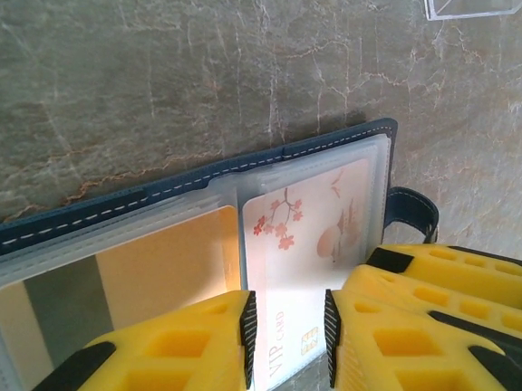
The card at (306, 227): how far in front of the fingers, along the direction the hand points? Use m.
Approximately 0.032 m.
